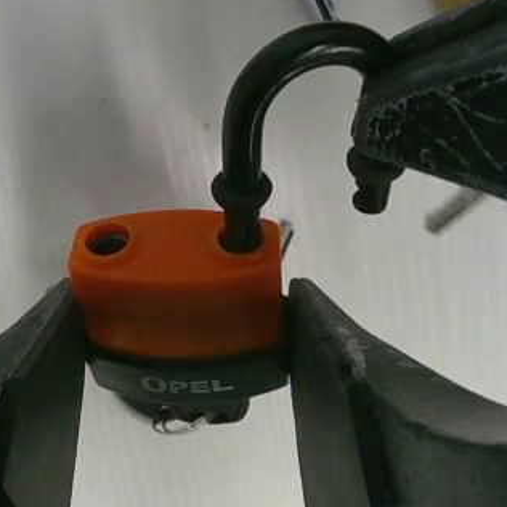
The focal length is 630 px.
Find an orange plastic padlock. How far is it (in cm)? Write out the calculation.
Position in the image: (182, 313)
Opposite edges: (173, 210), (180, 404)
Apparent span = √((180 − 173)² + (404 − 210)²) = 194 px
Physical span ≈ 4.2 cm
Distance from the camera = focal length × physical span ÷ apparent span = 630 × 4.2 ÷ 194 = 13.6 cm
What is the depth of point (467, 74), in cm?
8.8
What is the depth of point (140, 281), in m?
0.12
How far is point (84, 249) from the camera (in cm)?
12.7
